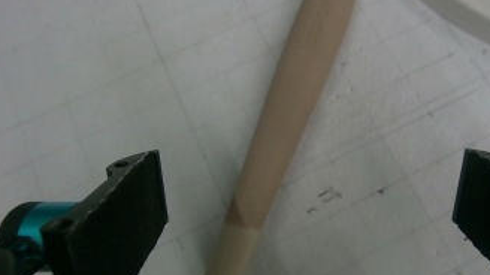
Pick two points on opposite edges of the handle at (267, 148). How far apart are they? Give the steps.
True size: about 1.7 cm
Edges: (251, 142), (292, 159)
Size in pixels = sqrt((292 - 251)^2 + (159 - 142)^2) = 44 px
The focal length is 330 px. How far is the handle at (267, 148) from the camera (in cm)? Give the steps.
Depth = focal length * true size / size in pixels = 330 * 1.7 / 44 = 12.8 cm
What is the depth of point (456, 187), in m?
0.131
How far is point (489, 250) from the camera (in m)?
0.080
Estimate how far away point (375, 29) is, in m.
0.150
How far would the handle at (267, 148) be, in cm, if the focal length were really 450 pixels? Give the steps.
Depth = focal length * true size / size in pixels = 450 * 1.7 / 44 = 17.4 cm
